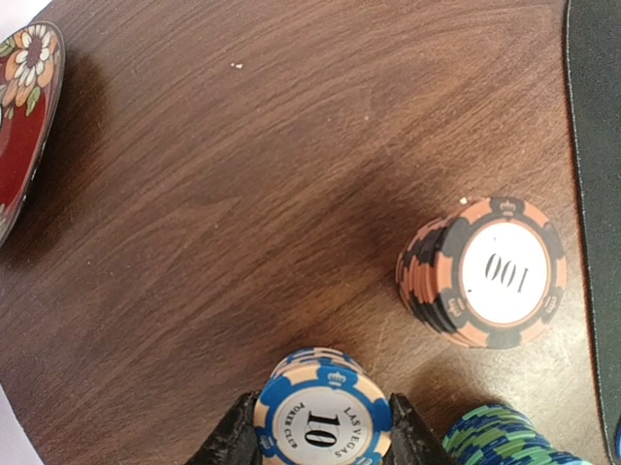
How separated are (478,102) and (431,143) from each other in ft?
0.104

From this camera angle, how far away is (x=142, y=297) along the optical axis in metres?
0.122

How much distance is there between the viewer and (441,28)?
0.122 metres

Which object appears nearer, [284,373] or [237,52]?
[284,373]

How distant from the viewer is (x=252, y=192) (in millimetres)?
122

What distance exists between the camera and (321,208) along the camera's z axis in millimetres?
120

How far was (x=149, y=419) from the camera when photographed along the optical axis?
0.118 meters

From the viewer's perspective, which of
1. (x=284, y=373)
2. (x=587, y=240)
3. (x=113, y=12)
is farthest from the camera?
(x=113, y=12)

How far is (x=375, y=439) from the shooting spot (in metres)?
0.079

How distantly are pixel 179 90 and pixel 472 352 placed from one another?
0.166 metres

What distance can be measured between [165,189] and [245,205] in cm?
3.7

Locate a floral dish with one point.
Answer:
(24, 116)

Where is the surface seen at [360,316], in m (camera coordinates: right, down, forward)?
(0.015, 0.027, 0.116)

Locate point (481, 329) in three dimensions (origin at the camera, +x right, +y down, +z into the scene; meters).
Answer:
(0.041, 0.022, 0.073)

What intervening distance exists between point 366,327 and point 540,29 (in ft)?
0.570

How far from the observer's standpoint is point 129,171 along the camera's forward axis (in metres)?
0.127

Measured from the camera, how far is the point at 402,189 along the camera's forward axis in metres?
0.118

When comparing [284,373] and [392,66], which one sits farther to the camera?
[392,66]
